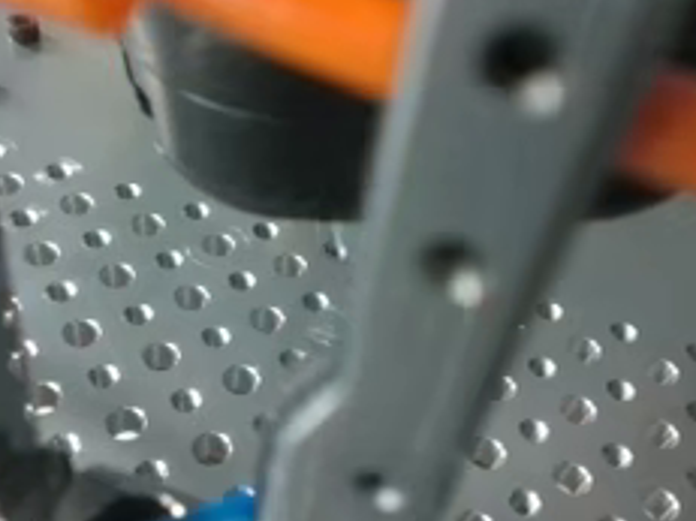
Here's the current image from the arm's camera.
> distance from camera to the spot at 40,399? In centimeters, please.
Around 20.7 centimeters
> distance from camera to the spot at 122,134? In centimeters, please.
Around 27.2 centimeters
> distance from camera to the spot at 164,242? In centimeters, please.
Around 24.5 centimeters
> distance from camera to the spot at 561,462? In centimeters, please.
Around 21.5 centimeters
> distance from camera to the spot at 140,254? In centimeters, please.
Around 24.1 centimeters
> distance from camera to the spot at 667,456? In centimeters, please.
Around 22.0 centimeters
